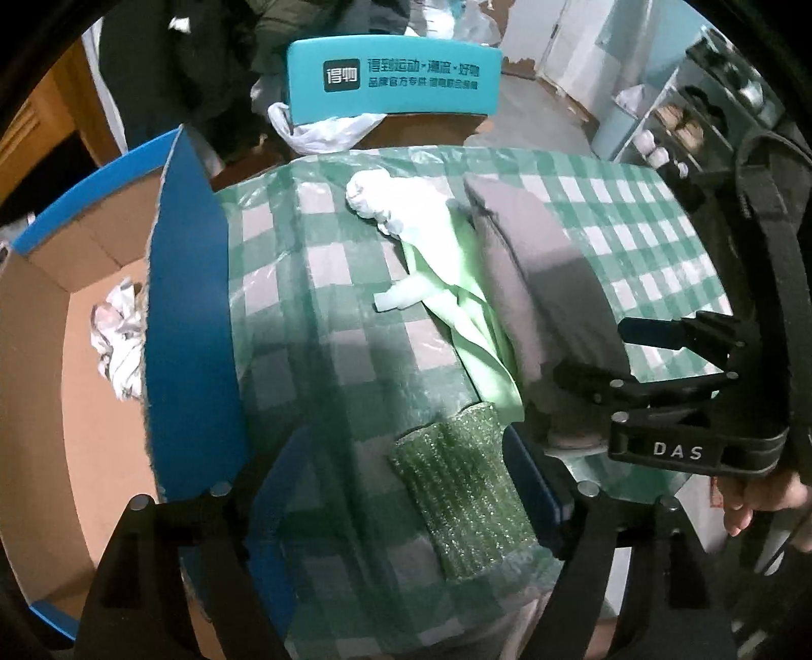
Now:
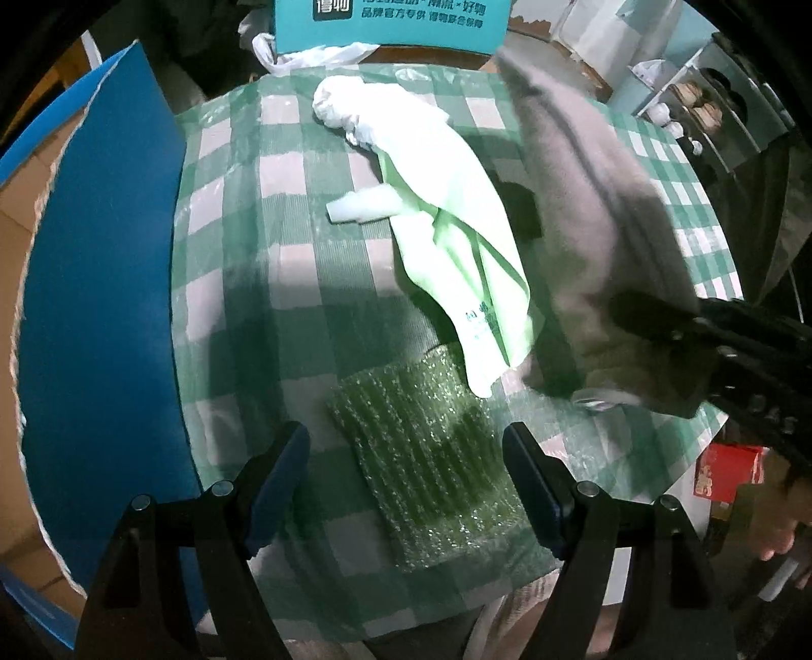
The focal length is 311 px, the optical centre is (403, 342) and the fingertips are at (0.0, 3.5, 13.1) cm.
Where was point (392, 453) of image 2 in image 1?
[441, 492]
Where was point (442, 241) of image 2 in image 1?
[465, 318]
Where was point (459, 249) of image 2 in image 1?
[477, 319]
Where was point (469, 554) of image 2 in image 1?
[503, 567]
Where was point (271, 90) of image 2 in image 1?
[304, 177]
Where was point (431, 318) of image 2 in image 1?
[462, 383]
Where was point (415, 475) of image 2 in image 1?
[459, 507]
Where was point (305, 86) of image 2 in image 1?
[335, 173]
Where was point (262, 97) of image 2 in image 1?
[297, 185]
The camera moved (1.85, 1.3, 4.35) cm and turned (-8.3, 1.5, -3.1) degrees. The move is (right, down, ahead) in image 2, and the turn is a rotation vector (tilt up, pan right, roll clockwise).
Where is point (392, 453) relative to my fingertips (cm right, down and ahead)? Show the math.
In image 1: (441, 492)
Lens distortion: too large to triangulate
Depth ~ 13.6 cm
Right of the camera ~ -0.5 cm
Down from the camera ~ 5.1 cm
Offset = (right, down, depth) - fingertips = (-0.5, 5.1, 13.6) - (0.0, 3.5, 13.1) = (-0.5, 1.6, 0.5) cm
If I closed now, would that point be between the fingertips? maybe
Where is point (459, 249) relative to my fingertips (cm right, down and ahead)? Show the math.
In image 1: (477, 319)
Lens distortion: too large to triangulate
Depth ~ 16.3 cm
Right of the camera ~ 3.0 cm
Down from the camera ~ -5.1 cm
Offset = (right, down, depth) - fingertips = (3.0, -5.1, 16.3) - (0.0, 3.5, 13.1) = (3.0, -8.6, 3.2) cm
If I closed now, would that point be between the fingertips? no
